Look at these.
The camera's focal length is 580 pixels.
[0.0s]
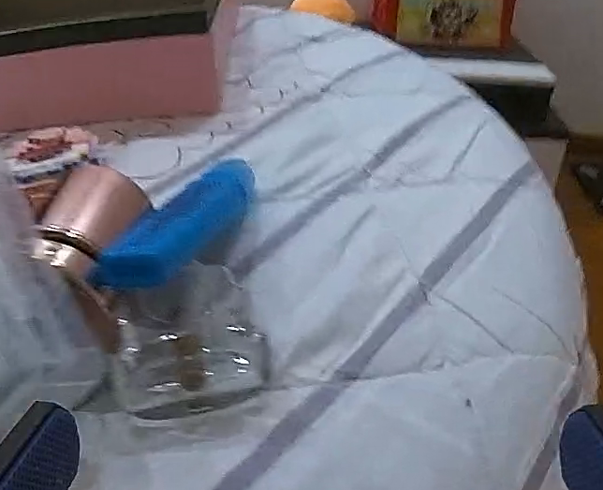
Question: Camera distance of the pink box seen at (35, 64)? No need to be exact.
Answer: 0.28 m

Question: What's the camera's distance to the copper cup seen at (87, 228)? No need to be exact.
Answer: 0.18 m

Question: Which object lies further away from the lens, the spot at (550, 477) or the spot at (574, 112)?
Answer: the spot at (574, 112)

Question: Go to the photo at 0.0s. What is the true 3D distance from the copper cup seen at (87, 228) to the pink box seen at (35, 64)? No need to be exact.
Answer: 0.16 m

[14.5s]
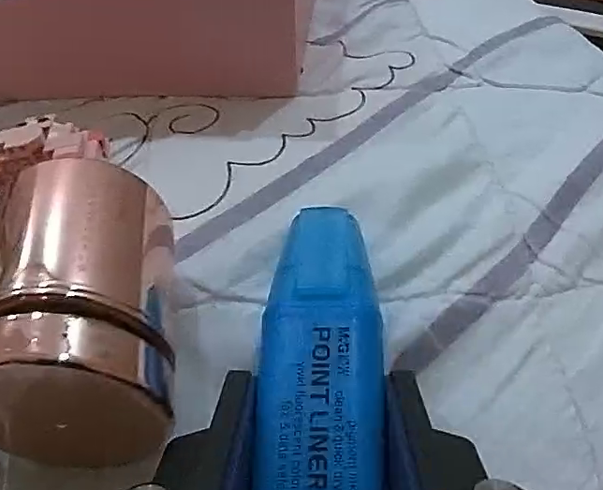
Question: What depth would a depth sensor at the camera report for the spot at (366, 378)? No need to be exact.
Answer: 0.11 m

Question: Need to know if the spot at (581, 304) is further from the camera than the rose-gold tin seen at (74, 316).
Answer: yes

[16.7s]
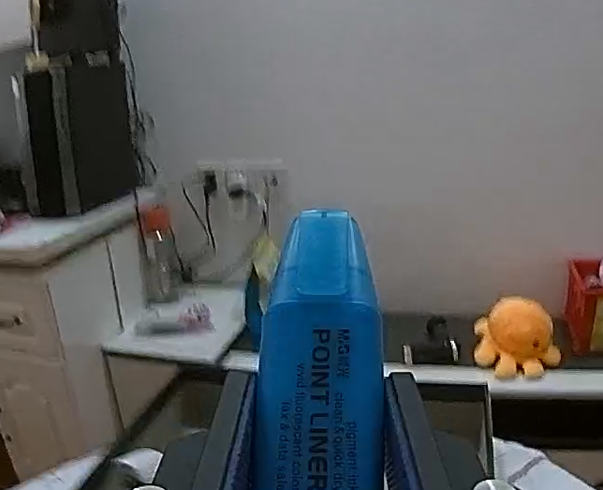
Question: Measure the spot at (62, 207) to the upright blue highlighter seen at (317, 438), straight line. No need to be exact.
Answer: 1.31 m

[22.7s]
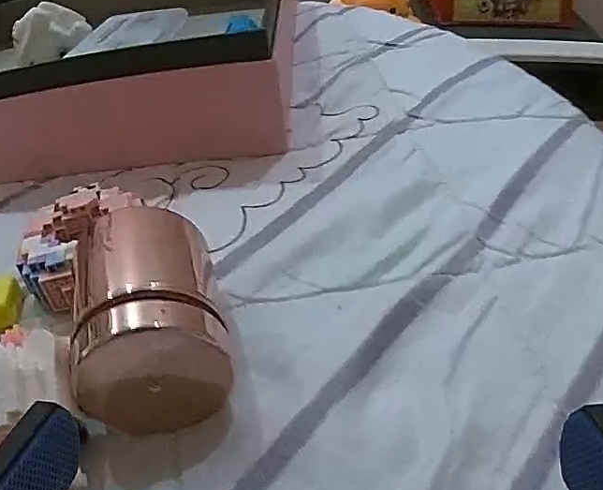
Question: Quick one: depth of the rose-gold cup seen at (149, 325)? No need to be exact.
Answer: 0.14 m

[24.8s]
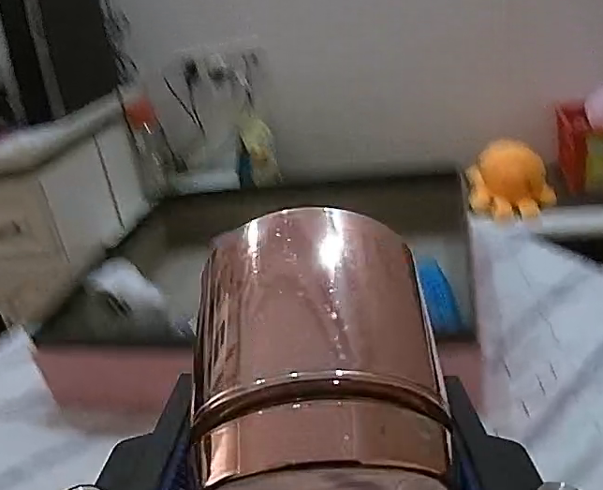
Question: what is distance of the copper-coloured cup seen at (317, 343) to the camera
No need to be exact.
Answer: 0.09 m

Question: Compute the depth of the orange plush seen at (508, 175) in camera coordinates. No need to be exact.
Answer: 1.13 m

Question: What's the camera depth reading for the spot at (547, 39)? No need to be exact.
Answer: 1.25 m

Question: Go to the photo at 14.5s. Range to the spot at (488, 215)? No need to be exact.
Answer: 0.15 m

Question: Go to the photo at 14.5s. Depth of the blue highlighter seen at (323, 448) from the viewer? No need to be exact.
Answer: 0.10 m

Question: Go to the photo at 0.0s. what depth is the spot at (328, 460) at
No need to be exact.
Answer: 0.14 m

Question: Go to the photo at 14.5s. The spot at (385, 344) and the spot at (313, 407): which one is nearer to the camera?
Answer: the spot at (313, 407)

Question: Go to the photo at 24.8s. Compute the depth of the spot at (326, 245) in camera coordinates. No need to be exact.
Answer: 0.11 m

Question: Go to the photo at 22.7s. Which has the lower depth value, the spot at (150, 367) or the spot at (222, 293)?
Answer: the spot at (150, 367)

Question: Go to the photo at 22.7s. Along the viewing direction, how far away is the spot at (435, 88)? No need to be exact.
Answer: 0.29 m

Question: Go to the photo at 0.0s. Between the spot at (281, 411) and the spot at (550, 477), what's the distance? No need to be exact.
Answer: 0.08 m

